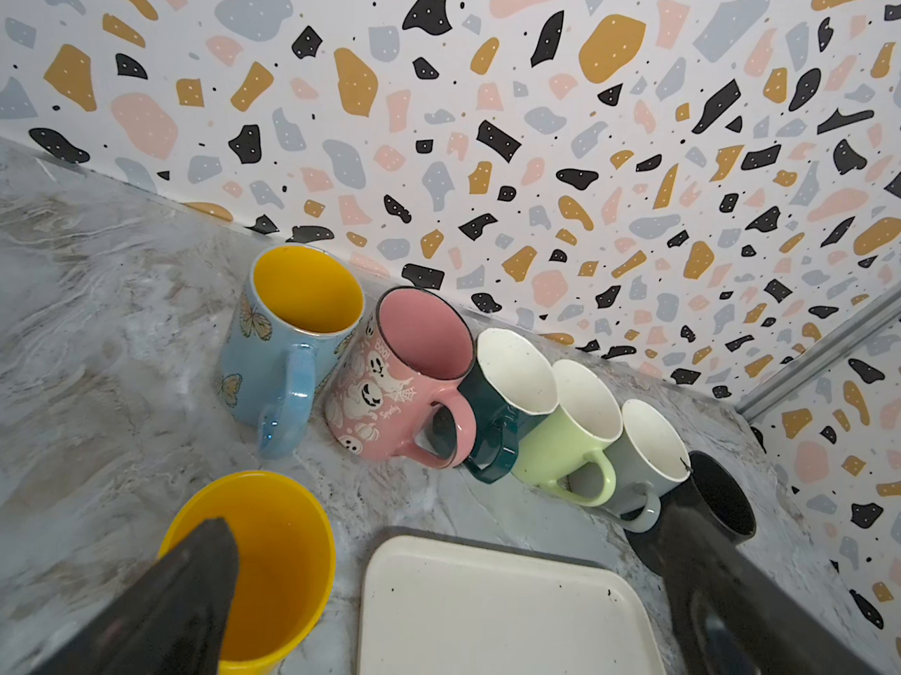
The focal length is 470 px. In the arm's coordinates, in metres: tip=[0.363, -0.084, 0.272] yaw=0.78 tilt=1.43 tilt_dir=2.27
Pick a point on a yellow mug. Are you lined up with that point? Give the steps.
Yellow mug: pixel (274, 561)
Where the gripper would land, going straight down: below the picture
Offset right in the picture ≈ 0.005 m
Offset up in the picture ≈ 0.086 m
Picture right, in the arm's axes = (cos(yaw), sin(yaw)) = (cos(0.78), sin(0.78)) = (0.711, 0.703)
Picture up, in the arm's axes = (-sin(yaw), cos(yaw)) = (-0.703, 0.711)
Move = offset right × picture right + offset up × picture up = 0.005 × (0.711, 0.703) + 0.086 × (-0.703, 0.711) = (-0.057, 0.065) m
Goal = tip + move = (0.363, -0.084) + (-0.057, 0.065) = (0.306, -0.019) m
Length of the move = √((-0.057)² + 0.065²) = 0.086 m
Lined up (within 0.02 m)? 0.086 ≥ 0.02, so no
